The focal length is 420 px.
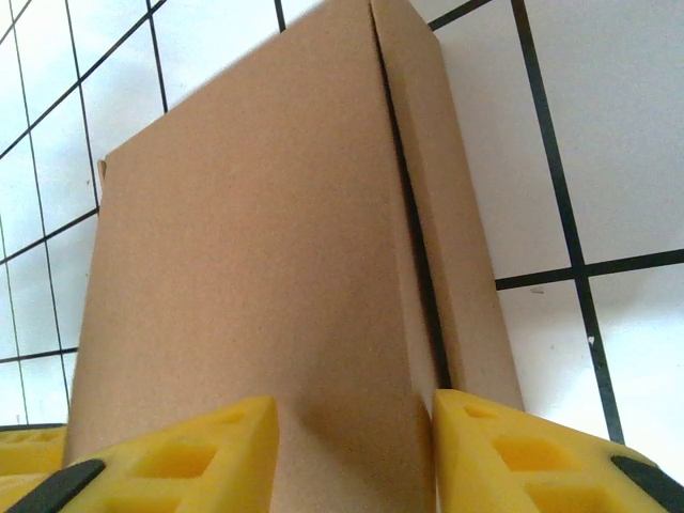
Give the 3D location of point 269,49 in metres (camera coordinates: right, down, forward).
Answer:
(-0.021, -0.062, 0.123)

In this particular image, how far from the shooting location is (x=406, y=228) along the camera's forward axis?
0.323 ft

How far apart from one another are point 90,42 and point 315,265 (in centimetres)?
31.4

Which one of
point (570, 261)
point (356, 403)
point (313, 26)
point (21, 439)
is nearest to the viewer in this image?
point (356, 403)

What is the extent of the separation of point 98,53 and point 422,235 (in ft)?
1.02

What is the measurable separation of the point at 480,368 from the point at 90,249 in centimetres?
31.3

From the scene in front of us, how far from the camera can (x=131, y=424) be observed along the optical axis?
0.442ft

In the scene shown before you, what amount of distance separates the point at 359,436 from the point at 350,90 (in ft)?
0.27

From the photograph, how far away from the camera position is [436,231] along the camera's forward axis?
0.345 ft

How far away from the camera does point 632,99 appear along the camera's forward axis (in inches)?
4.92

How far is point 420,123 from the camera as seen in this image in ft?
0.37

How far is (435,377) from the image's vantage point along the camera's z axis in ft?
0.31

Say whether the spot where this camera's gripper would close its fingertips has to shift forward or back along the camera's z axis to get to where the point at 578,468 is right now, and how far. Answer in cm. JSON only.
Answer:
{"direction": "back", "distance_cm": 3.3}

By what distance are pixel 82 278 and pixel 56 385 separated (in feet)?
0.37

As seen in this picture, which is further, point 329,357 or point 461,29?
point 461,29

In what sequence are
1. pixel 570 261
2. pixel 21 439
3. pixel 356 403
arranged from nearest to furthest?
pixel 356 403 < pixel 570 261 < pixel 21 439

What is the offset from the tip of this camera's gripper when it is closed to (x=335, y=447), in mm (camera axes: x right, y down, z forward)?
(-4, 6, -2)

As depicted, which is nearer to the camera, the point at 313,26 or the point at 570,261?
the point at 313,26

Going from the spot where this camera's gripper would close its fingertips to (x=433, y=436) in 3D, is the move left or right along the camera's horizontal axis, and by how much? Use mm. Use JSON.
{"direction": "right", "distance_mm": 17}

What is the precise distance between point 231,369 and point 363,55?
0.289ft

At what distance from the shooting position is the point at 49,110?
13.83 inches

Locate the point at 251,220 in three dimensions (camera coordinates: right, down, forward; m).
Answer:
(-0.025, -0.011, 0.117)

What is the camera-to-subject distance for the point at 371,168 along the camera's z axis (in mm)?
100

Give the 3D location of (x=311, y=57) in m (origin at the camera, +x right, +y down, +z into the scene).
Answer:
(-0.008, -0.056, 0.115)

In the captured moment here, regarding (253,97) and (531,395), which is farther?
(531,395)

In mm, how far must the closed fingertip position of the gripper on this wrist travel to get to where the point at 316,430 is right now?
8

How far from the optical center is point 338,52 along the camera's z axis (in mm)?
110
